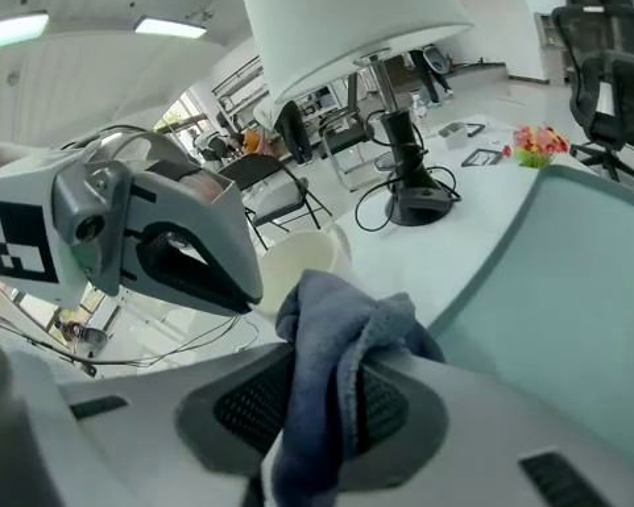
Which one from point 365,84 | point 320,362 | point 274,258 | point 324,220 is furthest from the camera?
point 365,84

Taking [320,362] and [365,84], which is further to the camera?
[365,84]

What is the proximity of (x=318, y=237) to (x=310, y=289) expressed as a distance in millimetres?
70

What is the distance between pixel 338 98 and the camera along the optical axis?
2.84 meters

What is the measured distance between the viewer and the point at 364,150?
221.3 cm

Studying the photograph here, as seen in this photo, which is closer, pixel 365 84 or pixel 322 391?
pixel 322 391

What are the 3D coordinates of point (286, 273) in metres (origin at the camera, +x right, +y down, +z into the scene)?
(-0.029, 0.019, 0.186)

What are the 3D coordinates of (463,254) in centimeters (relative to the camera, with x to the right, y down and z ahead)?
(15.2, 0.3, 18.1)

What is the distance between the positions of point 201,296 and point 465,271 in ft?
0.75

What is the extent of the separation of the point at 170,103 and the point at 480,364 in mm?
5444

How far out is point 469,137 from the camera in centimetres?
71.3

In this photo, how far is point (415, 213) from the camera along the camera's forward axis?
0.24m

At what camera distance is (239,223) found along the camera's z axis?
0.12 metres

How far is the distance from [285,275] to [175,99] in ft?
17.09

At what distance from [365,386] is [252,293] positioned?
92 mm

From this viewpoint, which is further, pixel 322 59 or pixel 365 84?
pixel 365 84

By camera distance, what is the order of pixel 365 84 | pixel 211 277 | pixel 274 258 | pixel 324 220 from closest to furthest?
pixel 211 277, pixel 274 258, pixel 324 220, pixel 365 84

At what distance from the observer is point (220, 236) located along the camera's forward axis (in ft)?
0.35

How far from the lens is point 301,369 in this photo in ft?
0.29

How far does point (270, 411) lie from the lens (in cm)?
7.9

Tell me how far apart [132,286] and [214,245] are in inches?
3.15

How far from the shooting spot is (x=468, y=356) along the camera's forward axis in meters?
0.13

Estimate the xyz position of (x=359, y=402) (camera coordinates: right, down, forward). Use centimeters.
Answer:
(2.0, 7.1, 8.2)
